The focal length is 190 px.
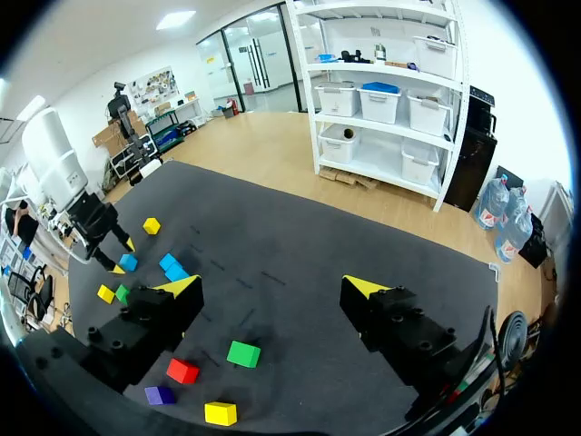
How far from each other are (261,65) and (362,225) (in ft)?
12.358

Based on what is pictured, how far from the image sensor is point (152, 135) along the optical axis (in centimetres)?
283.8

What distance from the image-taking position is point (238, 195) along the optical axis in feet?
1.499

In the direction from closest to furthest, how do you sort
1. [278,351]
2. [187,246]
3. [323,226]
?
[278,351] → [323,226] → [187,246]

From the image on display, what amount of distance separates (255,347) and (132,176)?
3030 millimetres

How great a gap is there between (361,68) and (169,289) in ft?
4.451

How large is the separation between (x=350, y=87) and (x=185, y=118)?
3.667 m

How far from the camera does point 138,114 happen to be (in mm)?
2656

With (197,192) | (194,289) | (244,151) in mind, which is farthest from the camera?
(244,151)

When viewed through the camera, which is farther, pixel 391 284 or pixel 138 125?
pixel 138 125

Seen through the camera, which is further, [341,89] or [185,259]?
[341,89]

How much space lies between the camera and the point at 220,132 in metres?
3.151

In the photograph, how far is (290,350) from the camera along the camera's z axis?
201 millimetres

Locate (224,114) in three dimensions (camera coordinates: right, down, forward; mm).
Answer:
(-1153, -2079, 3641)

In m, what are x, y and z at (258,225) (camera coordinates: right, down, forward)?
(-0.039, 0.027, 0.374)

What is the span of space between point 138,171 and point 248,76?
2.756 m

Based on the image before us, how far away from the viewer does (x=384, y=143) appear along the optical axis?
1.481 m

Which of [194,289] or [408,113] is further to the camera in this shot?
[408,113]

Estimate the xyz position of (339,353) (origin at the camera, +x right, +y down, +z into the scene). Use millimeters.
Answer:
(77, 180, 184)

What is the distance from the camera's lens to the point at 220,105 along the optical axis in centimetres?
377.5

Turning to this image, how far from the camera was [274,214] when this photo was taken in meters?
0.387

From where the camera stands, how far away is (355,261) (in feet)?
0.910

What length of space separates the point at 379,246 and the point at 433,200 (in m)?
1.397
